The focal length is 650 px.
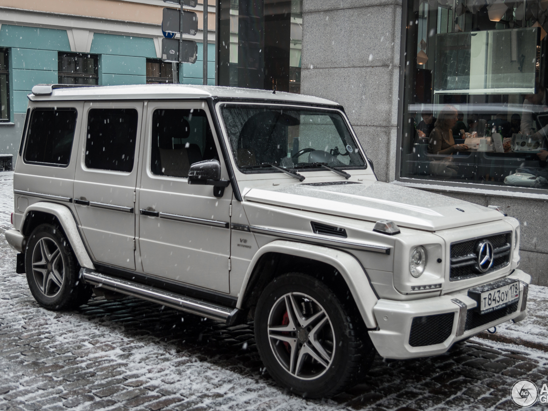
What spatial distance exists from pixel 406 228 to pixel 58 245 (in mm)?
3431

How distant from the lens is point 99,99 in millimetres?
5692

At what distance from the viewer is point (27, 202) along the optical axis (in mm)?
6324

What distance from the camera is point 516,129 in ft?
26.9

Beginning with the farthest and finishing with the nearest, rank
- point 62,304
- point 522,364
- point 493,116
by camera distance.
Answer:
point 493,116 → point 62,304 → point 522,364

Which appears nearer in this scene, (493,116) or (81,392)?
(81,392)

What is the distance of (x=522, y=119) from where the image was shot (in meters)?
8.11

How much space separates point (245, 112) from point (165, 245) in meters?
1.22

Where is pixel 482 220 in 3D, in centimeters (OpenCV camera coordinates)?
(142, 11, 440)

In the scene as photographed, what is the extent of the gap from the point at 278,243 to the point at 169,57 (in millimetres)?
6887

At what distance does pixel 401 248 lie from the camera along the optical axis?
12.4 ft

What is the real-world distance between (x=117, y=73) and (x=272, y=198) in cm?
1842

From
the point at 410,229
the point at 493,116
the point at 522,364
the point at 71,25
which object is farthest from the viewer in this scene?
the point at 71,25

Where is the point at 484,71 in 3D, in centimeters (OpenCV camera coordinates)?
(279, -178, 858)

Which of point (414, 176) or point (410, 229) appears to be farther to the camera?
point (414, 176)

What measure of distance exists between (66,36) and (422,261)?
18879 millimetres

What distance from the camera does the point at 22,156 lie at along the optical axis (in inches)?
254

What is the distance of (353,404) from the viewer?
4188mm

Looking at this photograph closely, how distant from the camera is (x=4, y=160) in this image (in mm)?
19688

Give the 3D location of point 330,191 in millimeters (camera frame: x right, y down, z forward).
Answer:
(399, -95, 4555)

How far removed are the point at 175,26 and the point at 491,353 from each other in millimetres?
7362

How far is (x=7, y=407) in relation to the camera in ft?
13.2

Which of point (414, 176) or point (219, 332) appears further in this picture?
point (414, 176)
